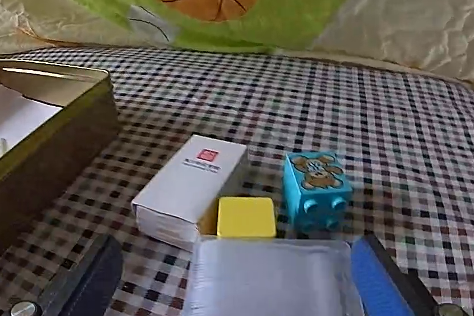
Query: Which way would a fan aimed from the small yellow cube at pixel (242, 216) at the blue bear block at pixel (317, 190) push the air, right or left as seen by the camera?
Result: right
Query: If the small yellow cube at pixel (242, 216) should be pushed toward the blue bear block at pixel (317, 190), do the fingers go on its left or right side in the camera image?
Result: left
